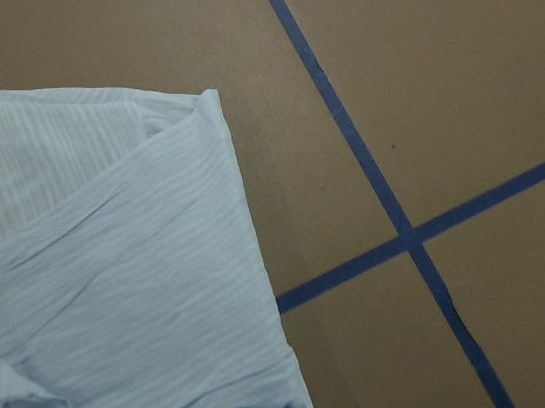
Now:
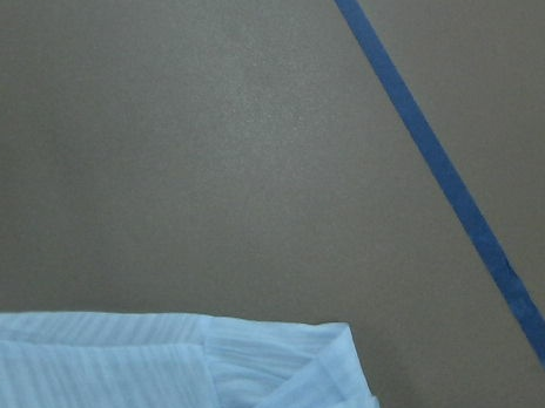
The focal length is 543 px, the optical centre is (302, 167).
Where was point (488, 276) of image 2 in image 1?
[304, 69]
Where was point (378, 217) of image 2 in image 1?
[243, 39]
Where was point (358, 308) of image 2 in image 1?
[227, 86]
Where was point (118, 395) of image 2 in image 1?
[89, 126]
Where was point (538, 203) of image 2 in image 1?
[340, 31]
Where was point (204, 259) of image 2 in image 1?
[139, 62]
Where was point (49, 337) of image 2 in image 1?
[51, 100]
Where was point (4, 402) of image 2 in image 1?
[27, 130]
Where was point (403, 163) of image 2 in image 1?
[260, 11]
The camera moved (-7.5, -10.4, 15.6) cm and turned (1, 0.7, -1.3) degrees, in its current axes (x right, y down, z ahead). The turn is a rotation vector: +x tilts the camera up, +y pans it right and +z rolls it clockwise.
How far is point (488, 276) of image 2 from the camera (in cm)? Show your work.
Same point in image 1: (304, 69)
Lens distortion: small
Corrected for the turn = (304, 69) rotated by (-1, -0.7, 1.3) degrees = (299, 79)
Disparity in y = 79 - 276 = -197 px
Pixels from centre = 79 - 167 = -88 px
Depth = (focal length × move down - pixels from centre × move ahead) / disparity = (543 × (-10.4) - (-88) × 15.6) / (-197) = (-5647.2 - (-1372.8)) / (-197) = -4274.4 / (-197) = 21.7 cm
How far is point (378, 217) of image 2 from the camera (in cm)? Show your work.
Same point in image 1: (243, 39)
Lens distortion: small
Corrected for the turn = (243, 39) rotated by (-1, -0.7, 1.3) degrees = (239, 47)
Disparity in y = 47 - 217 = -170 px
Pixels from centre = 47 - 167 = -120 px
Depth = (focal length × move down - pixels from centre × move ahead) / disparity = (543 × (-10.4) - (-120) × 15.6) / (-170) = (-5647.2 - (-1872)) / (-170) = -3775.2 / (-170) = 22.2 cm
